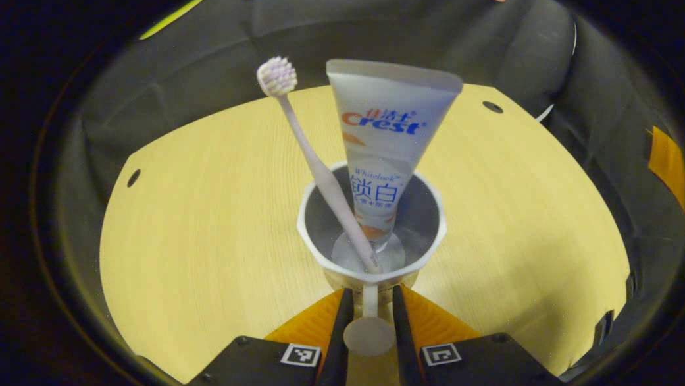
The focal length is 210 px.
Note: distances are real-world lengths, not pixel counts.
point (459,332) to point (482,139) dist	340mm
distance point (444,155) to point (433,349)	278mm
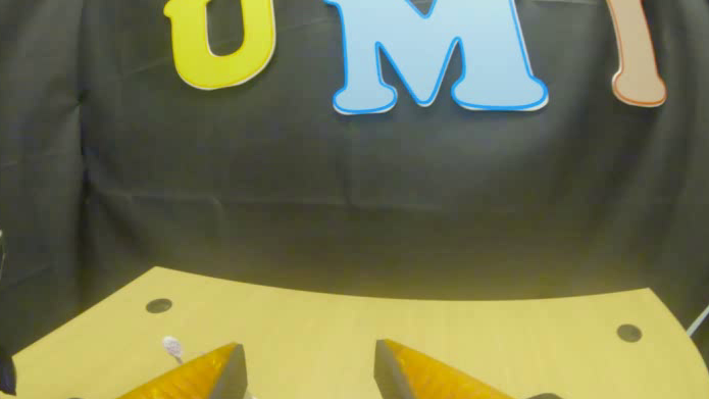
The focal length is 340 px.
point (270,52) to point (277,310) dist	583mm
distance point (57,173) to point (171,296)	599mm
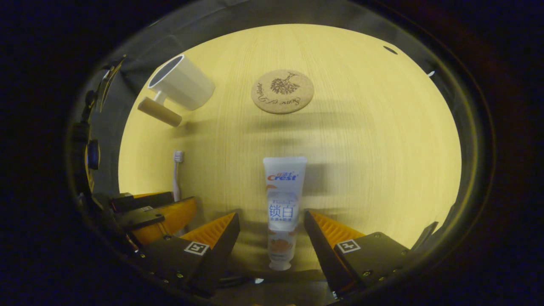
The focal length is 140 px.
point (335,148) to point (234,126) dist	126mm
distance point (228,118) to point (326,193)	160mm
